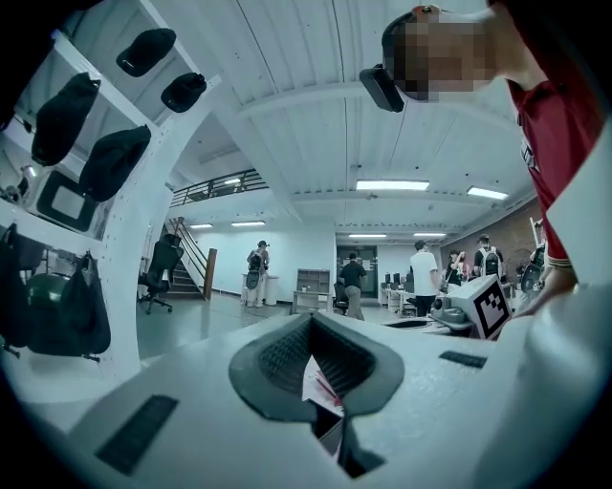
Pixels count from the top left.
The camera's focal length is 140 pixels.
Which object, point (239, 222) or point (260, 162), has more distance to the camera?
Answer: point (239, 222)
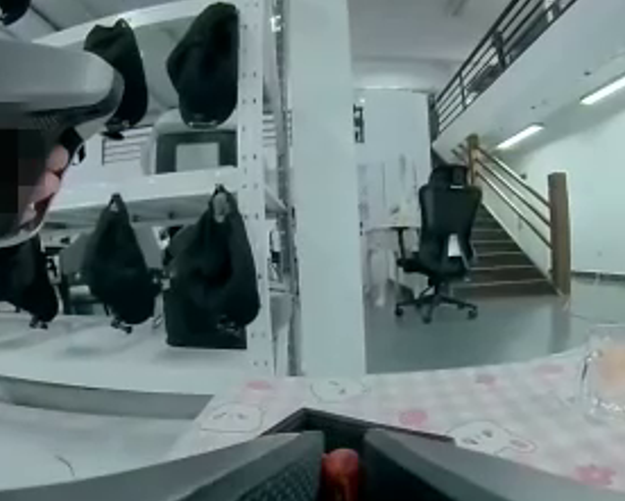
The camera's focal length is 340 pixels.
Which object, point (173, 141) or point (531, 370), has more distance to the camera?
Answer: point (173, 141)
